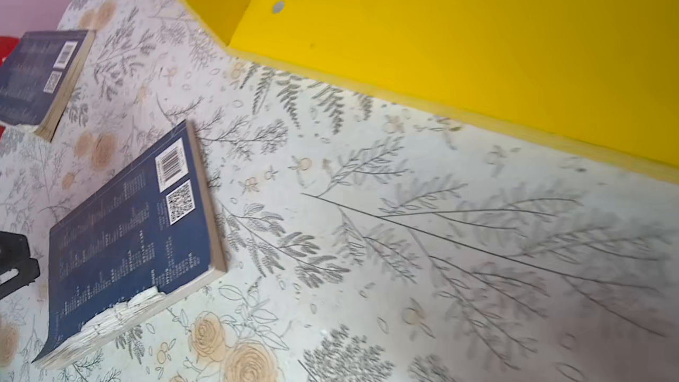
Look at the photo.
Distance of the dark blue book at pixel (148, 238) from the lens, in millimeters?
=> 270
